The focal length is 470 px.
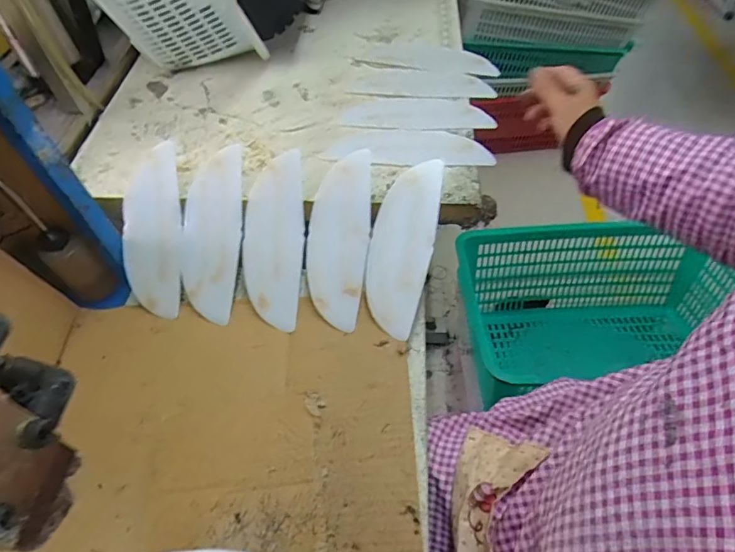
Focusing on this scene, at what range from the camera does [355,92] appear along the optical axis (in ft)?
2.36

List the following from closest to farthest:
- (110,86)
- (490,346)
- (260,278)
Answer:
(260,278) → (110,86) → (490,346)

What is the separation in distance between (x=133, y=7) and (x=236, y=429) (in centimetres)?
57.8

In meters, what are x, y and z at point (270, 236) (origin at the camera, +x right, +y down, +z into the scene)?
(-0.116, -0.047, 0.566)

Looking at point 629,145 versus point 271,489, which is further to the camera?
point 629,145

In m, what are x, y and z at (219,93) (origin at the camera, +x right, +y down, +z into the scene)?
(-0.232, -0.286, 0.741)

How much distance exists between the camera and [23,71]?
0.77m

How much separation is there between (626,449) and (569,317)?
92.8 centimetres

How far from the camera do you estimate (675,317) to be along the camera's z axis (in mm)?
1099

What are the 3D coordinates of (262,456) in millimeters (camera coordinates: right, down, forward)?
(-100, 173, 454)

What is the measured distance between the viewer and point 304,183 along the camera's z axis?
0.60 metres

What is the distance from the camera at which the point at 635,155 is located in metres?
0.47

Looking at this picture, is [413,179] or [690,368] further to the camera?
[413,179]

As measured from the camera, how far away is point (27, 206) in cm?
49.1

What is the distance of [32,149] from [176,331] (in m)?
0.23

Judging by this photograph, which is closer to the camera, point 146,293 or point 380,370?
point 380,370

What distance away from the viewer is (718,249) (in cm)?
45.2

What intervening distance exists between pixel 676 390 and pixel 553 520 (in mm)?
122

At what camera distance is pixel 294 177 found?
593 mm

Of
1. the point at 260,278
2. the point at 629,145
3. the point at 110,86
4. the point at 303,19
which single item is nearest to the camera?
the point at 629,145

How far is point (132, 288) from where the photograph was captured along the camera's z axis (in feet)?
1.87

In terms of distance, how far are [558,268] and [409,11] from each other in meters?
0.64

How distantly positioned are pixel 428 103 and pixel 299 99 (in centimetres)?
19.5
